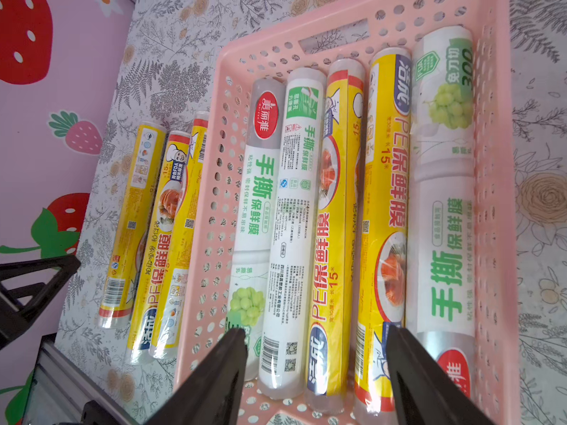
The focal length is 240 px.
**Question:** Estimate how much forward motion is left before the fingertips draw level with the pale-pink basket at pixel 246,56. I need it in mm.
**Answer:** The pale-pink basket at pixel 246,56 is 233 millimeters ahead.

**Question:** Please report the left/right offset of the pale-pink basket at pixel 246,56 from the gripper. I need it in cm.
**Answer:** Something like 7.5 centimeters to the left.

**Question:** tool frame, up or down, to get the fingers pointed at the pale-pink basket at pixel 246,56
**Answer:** The gripper should go up.

